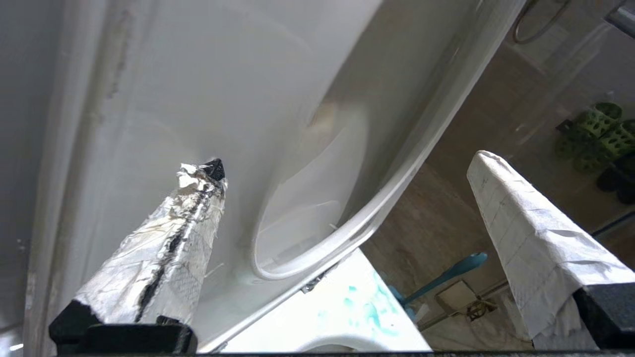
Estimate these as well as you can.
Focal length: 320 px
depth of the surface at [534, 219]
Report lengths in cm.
8.8 cm
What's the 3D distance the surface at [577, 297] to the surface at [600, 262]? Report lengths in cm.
1.2 cm
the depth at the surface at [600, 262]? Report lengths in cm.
7.5 cm
